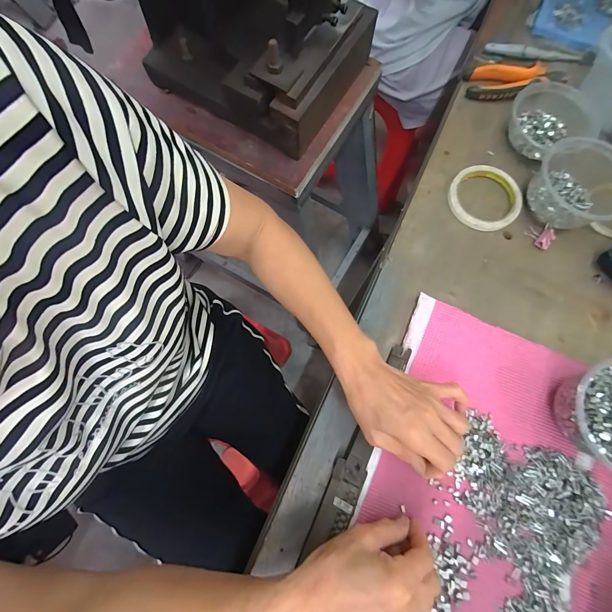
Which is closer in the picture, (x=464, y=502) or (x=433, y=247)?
(x=464, y=502)

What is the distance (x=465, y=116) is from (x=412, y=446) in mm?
481

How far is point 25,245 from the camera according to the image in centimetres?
16.6

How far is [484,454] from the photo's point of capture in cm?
33.0

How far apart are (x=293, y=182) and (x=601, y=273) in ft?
1.459

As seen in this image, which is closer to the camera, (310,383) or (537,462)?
(537,462)

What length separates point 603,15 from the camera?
50.1 centimetres

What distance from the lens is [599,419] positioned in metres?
0.297

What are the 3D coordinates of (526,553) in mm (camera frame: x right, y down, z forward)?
(227, 254, 311)

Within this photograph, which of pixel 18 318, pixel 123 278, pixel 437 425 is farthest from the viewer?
pixel 437 425

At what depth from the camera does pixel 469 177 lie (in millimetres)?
433

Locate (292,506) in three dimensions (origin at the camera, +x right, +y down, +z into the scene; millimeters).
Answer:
(-15, 219, 331)

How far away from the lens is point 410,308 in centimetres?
38.9

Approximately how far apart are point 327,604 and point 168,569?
0.155 metres

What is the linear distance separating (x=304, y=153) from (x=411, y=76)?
42.4 cm

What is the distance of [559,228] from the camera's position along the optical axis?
408 millimetres

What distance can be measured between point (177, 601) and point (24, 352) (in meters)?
0.236

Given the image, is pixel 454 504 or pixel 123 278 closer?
pixel 123 278

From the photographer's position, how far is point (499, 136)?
0.452 meters

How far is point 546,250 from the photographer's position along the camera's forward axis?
406mm

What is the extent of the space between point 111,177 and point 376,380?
26.6 cm

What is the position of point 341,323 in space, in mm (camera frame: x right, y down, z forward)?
(37, 19, 320)

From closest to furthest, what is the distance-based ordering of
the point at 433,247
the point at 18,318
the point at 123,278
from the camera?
the point at 18,318
the point at 123,278
the point at 433,247
